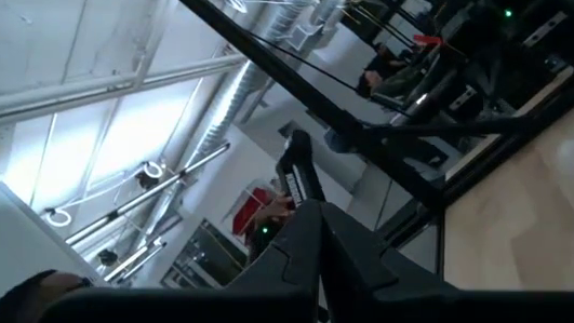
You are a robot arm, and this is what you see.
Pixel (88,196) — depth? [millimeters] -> 3934 millimeters, roughly.
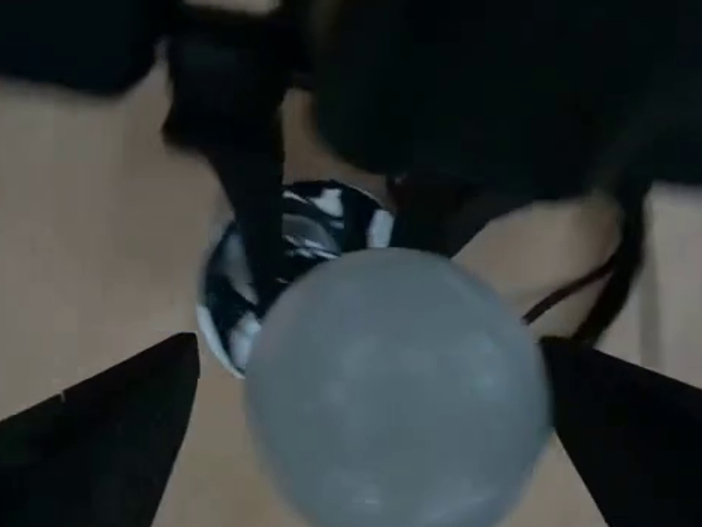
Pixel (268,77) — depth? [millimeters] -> 117 millimeters, roughly.
